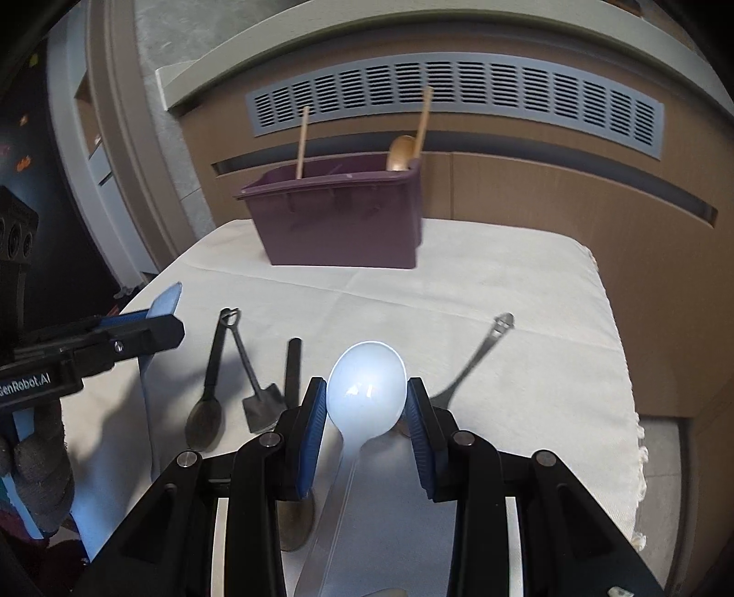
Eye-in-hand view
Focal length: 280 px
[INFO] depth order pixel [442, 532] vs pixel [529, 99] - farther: Pixel [529, 99].
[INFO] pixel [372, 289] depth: 26.8 cm.
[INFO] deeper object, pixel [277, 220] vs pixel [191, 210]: Pixel [191, 210].
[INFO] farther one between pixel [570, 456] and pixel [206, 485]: Pixel [570, 456].
